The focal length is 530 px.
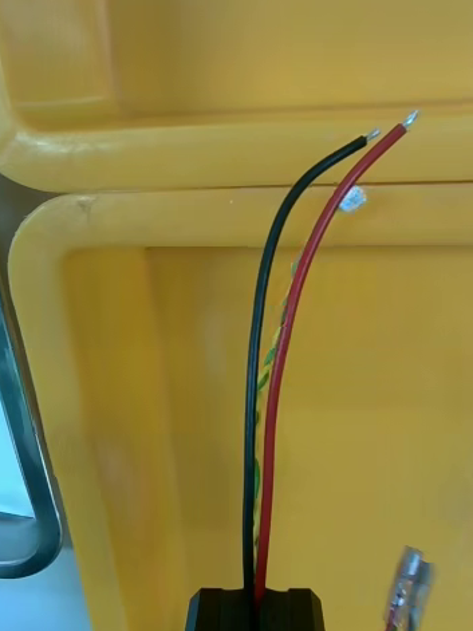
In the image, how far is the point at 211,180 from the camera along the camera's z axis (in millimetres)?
137

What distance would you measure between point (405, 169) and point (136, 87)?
11.2cm

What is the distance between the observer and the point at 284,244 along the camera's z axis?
0.142 metres

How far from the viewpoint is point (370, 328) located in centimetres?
21.1

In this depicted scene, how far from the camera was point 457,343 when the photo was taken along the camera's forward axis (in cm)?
20.7

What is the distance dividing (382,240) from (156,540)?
0.570 feet

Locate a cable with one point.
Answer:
(283, 332)

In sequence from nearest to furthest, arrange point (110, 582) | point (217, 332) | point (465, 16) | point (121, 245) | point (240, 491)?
1. point (121, 245)
2. point (465, 16)
3. point (110, 582)
4. point (217, 332)
5. point (240, 491)

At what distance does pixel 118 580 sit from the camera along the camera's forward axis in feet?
0.636

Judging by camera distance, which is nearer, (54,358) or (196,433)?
(54,358)

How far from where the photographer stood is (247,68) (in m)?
0.188

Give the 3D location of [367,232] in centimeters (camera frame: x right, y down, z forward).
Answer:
(3.4, -2.1, 13.6)

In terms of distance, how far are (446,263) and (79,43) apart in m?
0.147

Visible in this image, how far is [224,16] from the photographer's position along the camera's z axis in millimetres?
184

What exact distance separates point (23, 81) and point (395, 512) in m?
0.222

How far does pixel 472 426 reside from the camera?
0.714 ft

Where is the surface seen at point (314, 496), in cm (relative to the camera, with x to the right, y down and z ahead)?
(3.7, 8.5, 24.3)
